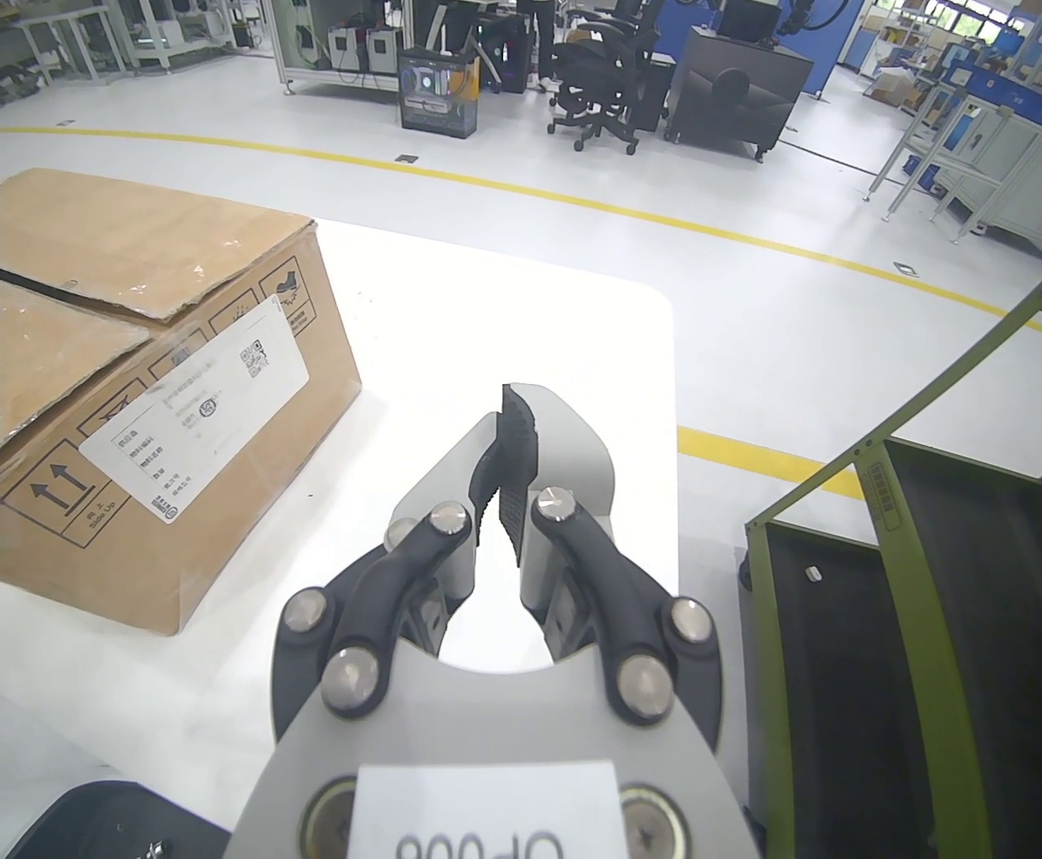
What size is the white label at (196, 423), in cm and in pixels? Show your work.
Real size ≈ 12.9 cm
Opposite edges: (121, 487), (295, 342)
Size in the image = √((295 - 121)² + (487 - 342)²) = 226 px
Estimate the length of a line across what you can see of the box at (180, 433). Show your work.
Real size ≈ 29.3 cm
Opposite edges: (180, 192), (180, 628)
Size in the image = 628 - 192 = 436 px
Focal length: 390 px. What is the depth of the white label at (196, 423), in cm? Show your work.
Distance from the camera = focal length · real size / size in the image = 390 · 12.9 / 226 = 22.3 cm
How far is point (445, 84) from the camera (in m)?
2.403
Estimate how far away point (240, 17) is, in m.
3.797
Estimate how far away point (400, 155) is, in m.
2.290
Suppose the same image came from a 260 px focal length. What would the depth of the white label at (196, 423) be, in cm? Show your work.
Distance from the camera = focal length · real size / size in the image = 260 · 12.9 / 226 = 14.8 cm
